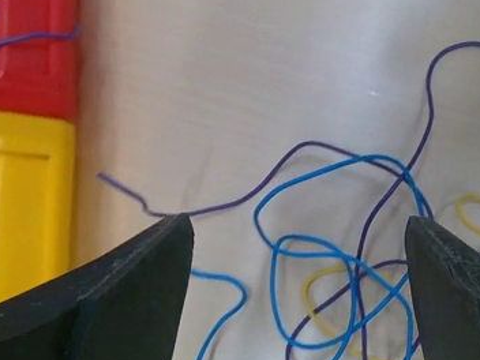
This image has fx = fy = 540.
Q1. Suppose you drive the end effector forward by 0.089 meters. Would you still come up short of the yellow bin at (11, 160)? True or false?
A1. False.

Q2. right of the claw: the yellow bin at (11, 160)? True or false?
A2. False.

